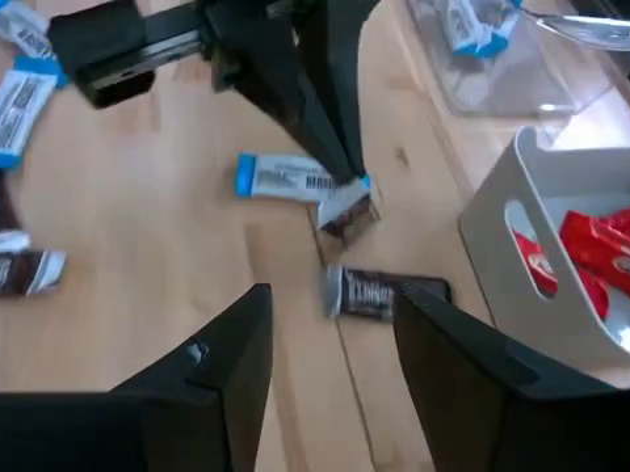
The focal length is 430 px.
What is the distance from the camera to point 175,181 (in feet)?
0.911

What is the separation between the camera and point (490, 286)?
270 millimetres

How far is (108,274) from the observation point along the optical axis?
0.791ft

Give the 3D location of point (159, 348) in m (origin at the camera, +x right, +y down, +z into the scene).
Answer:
(-0.084, 0.060, 0.228)

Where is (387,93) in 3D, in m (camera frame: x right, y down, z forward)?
(0.060, -0.118, 0.355)

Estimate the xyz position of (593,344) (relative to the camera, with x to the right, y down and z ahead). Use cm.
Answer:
(12.9, 5.0, 20.0)

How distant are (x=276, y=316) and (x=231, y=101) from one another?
6.65 inches

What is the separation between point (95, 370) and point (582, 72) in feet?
1.596

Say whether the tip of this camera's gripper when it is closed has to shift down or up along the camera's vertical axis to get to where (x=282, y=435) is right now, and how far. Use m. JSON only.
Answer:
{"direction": "down", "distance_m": 0.085}

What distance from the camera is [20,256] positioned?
0.746 ft

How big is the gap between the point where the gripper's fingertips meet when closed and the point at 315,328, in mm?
145

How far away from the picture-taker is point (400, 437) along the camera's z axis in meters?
0.231

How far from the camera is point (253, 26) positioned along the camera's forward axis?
0.526 feet

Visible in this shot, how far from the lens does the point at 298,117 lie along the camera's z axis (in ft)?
0.598

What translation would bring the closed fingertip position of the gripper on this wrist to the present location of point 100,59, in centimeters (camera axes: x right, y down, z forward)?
(-8.1, -7.9, 3.4)

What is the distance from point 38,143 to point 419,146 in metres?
0.268

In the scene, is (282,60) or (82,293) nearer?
(282,60)

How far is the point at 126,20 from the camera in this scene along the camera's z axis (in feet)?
0.476

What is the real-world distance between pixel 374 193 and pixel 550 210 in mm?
137

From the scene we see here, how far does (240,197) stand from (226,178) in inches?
0.69

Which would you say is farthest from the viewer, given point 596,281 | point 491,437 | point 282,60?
point 596,281

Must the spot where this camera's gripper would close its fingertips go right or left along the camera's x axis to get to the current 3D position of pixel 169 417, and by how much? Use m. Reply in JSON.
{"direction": "left", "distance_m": 0.022}

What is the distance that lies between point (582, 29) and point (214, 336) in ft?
1.021

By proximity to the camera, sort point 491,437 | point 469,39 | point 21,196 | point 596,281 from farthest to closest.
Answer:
point 469,39
point 596,281
point 21,196
point 491,437

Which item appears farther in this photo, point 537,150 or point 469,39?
point 469,39

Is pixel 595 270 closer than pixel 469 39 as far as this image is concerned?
Yes

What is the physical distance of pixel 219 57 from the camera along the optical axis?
17.0 cm
